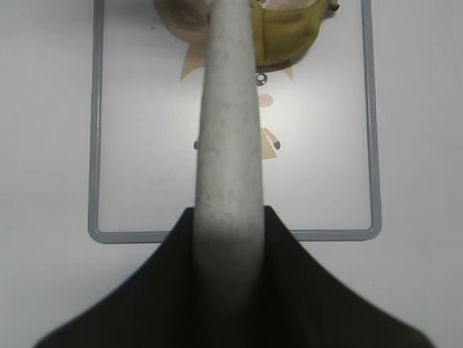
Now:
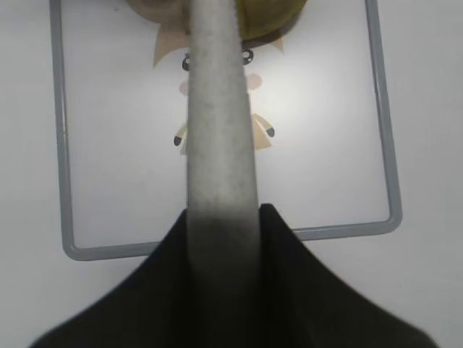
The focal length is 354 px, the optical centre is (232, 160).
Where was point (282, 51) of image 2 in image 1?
[292, 77]
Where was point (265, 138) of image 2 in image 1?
[271, 149]
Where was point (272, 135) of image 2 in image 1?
[278, 147]
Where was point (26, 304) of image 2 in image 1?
[47, 279]
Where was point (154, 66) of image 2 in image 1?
[181, 79]
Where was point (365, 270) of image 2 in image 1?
[347, 270]
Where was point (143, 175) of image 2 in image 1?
[164, 172]
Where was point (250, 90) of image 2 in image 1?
[262, 108]
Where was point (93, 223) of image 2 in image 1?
[116, 211]
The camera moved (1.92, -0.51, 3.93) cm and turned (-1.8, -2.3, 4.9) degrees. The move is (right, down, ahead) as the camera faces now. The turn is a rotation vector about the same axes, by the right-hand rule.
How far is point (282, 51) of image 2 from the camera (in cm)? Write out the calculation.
Match in image 1: (292, 77)
Lens distortion: small
Without the rotation = (292, 77) rotated by (1.8, 2.3, -4.9) degrees = (299, 59)
Shift in x = 299 − 282 = 17 px
Pixels from centre = 299 − 232 = 67 px
Depth = (focal length × move right − pixels from centre × move ahead) ÷ shift = (354 × 1.92 − 67 × 3.93) ÷ 17 = (679.68 − 263.31) ÷ 17 = 416.37 ÷ 17 = 24.5 cm
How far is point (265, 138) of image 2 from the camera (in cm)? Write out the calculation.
Match in image 1: (271, 149)
Lens distortion: small
Without the rotation = (271, 149) rotated by (1.8, 2.3, -4.9) degrees = (284, 134)
Shift in x = 284 − 265 = 19 px
Pixels from centre = 284 − 232 = 52 px
Depth = (focal length × move right − pixels from centre × move ahead) ÷ shift = (354 × 1.92 − 52 × 3.93) ÷ 19 = (679.68 − 204.36) ÷ 19 = 475.32 ÷ 19 = 25.0 cm
